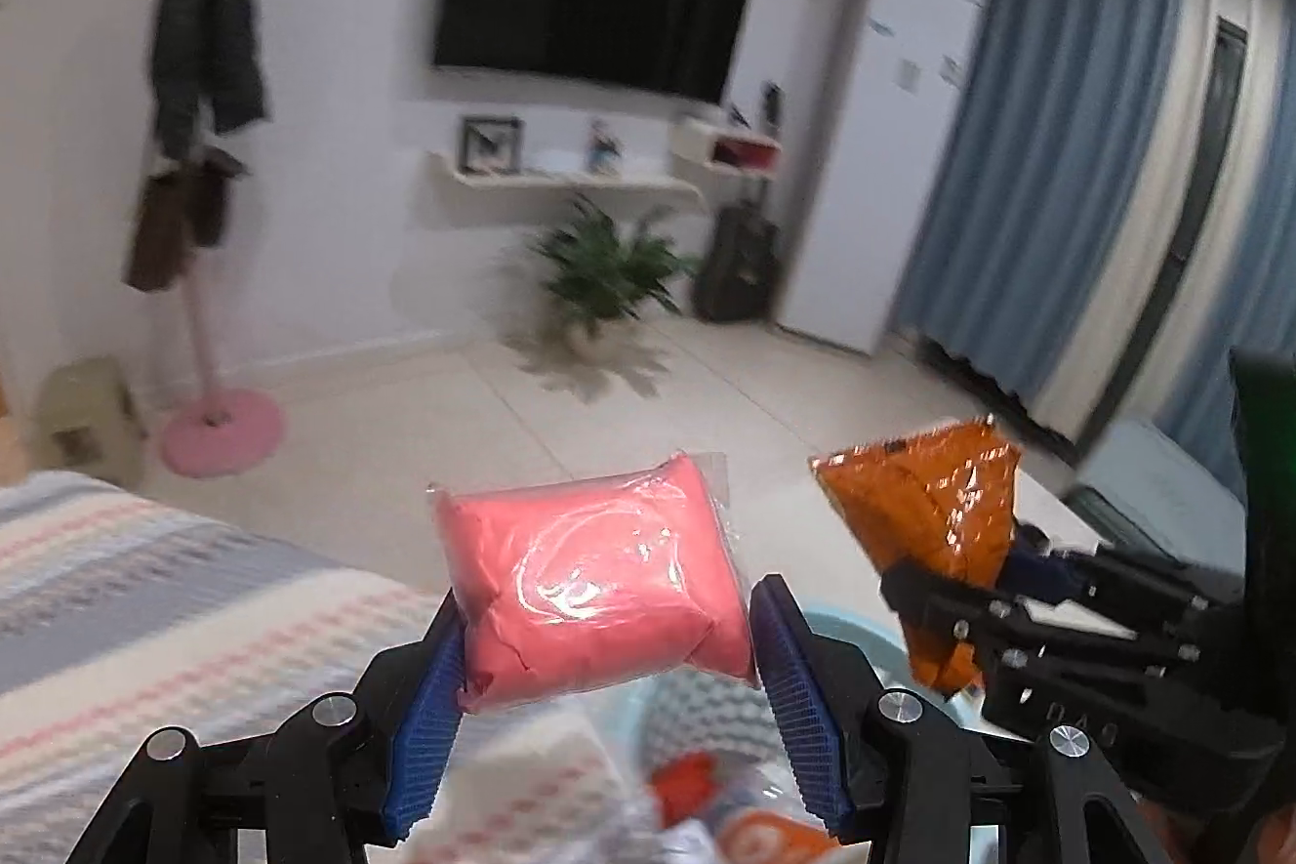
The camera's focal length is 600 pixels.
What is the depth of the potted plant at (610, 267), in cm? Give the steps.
Actual size ≈ 39.7 cm
Edge pixels: (554, 300), (666, 237)
Size in pixels = √((666 − 554)² + (300 − 237)²) = 129 px
Depth = focal length × actual size / size in pixels = 600 × 39.7 / 129 = 184.7 cm
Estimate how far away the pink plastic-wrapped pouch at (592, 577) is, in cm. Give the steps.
Actual size ≈ 4.0 cm
Edge pixels: (579, 482), (607, 686)
Size in pixels = √((607 − 579)² + (686 − 482)²) = 206 px
Depth = focal length × actual size / size in pixels = 600 × 4.0 / 206 = 11.7 cm
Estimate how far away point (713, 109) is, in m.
1.952
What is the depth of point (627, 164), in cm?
190.4
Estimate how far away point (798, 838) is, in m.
0.345
